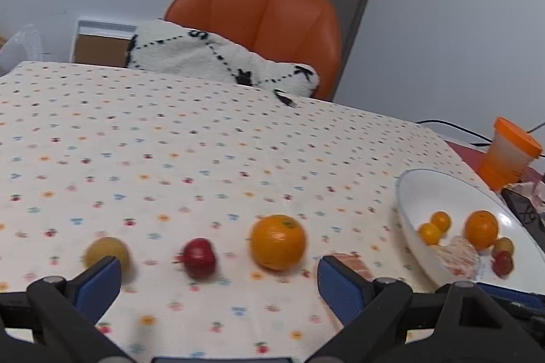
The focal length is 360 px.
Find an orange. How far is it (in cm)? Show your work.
Pixel: (277, 236)
Endpoints: (278, 214), (278, 270)
Size in pixels = 270 − 214 = 56 px
True size ≈ 3.8 cm
Depth = focal length × true size ÷ size in pixels = 360 × 3.8 ÷ 56 = 24.4 cm
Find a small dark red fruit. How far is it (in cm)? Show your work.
Pixel: (199, 259)
Endpoints: (190, 241), (208, 276)
Size in pixels = √((208 − 190)² + (276 − 241)²) = 39 px
True size ≈ 2.4 cm
Depth = focal length × true size ÷ size in pixels = 360 × 2.4 ÷ 39 = 22.2 cm
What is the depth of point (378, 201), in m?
0.351
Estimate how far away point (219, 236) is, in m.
0.260
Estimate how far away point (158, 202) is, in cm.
27.4
